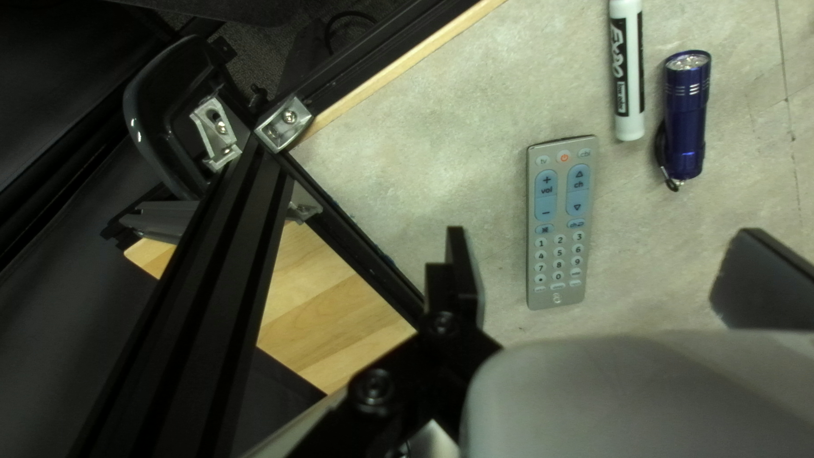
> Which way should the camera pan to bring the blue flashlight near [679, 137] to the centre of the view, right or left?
right
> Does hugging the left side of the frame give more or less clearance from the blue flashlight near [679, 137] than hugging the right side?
more
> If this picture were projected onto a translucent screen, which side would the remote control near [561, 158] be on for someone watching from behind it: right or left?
left
